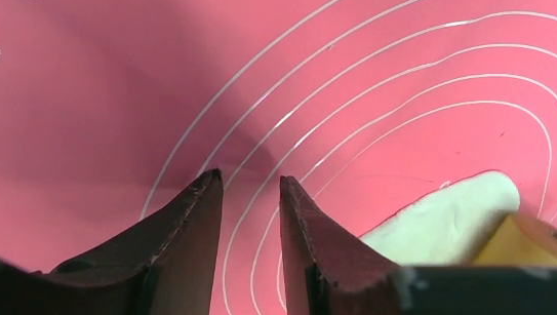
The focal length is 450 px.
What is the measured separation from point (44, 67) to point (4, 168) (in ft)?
0.111

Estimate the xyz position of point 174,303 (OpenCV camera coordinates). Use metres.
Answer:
(-0.018, 0.026, 0.079)

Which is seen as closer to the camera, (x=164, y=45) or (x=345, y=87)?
(x=164, y=45)

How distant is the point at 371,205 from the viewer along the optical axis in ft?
0.624

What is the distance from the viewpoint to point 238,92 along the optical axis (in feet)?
0.438

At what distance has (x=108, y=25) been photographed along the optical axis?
0.108 meters

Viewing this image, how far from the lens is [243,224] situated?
0.169 meters

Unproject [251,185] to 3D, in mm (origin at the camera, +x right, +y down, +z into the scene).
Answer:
(-10, 10, 159)

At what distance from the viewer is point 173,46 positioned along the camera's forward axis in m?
0.118

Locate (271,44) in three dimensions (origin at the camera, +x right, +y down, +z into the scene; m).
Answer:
(-0.002, -0.033, 0.128)

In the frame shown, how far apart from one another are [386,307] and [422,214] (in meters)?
0.181

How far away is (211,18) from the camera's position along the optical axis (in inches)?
4.59

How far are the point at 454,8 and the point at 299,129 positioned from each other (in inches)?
2.52

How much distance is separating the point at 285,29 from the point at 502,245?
16.8 cm

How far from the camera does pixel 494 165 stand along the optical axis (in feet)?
0.668

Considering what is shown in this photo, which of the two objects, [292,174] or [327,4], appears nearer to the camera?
[327,4]

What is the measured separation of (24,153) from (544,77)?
0.622 feet

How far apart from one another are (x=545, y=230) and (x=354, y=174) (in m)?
0.117

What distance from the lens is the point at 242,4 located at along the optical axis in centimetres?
11.7

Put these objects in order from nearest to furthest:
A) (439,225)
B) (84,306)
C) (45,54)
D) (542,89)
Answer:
(84,306), (45,54), (542,89), (439,225)

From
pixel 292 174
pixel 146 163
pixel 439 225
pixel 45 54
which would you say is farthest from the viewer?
pixel 439 225

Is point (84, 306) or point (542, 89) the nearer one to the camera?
point (84, 306)

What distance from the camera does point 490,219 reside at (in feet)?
0.738
